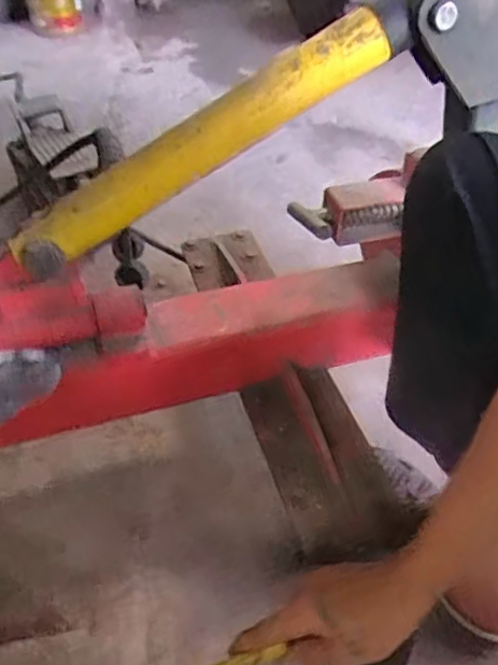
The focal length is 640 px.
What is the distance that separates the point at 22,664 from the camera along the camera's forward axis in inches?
24.71

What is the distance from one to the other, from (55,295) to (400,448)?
557 millimetres

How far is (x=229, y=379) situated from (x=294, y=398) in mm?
80

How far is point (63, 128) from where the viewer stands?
4.066ft

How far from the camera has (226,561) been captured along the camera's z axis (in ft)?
2.38

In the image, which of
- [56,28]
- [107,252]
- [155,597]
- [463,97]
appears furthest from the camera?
[56,28]

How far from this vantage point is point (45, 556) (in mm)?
737

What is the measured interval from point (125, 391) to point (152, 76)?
4.309 ft

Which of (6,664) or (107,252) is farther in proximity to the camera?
(107,252)

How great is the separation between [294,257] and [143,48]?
1.14 m

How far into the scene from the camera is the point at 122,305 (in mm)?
713

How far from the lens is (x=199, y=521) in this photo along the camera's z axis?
0.78 m

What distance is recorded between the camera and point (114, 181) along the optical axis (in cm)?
62.4

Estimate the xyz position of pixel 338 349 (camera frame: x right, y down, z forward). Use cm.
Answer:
(10.9, 2.0, 77.2)

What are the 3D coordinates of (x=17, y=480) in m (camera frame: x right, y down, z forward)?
(-0.286, 0.183, 0.810)

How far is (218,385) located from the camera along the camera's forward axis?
0.76m

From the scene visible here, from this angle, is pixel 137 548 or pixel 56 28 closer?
pixel 137 548

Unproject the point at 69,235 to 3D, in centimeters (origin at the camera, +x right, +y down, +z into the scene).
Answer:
(-17.4, -9.5, 62.9)

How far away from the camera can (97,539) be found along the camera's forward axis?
75.8 cm

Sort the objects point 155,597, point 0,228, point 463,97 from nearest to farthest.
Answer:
point 463,97
point 155,597
point 0,228

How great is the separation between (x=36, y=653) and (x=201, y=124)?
0.53 metres

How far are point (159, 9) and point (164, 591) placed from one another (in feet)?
7.03

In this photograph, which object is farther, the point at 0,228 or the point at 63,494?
the point at 0,228
